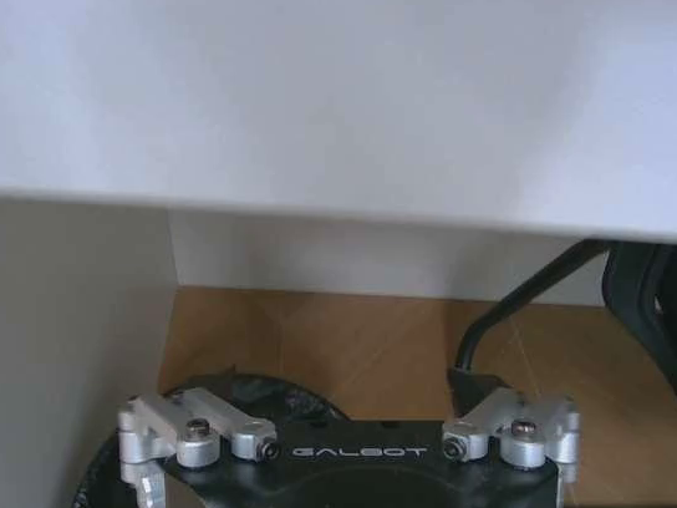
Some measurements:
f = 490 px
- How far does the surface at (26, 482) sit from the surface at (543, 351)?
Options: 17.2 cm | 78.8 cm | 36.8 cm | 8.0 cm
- 78.8 cm
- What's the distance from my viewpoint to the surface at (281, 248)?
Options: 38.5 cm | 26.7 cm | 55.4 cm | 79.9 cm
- 79.9 cm
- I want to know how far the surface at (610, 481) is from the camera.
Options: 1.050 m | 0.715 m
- 0.715 m
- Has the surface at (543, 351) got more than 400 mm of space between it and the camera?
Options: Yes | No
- Yes
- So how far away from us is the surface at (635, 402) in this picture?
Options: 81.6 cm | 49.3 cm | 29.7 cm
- 81.6 cm
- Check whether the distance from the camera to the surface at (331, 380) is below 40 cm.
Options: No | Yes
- No
